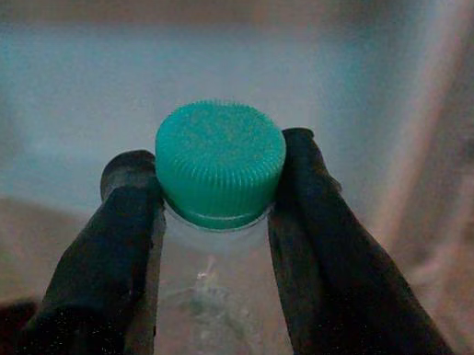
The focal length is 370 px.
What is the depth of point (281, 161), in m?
0.081
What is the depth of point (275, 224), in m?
0.086
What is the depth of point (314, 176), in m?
0.078
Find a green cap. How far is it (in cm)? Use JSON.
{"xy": [221, 150], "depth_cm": 8.2}
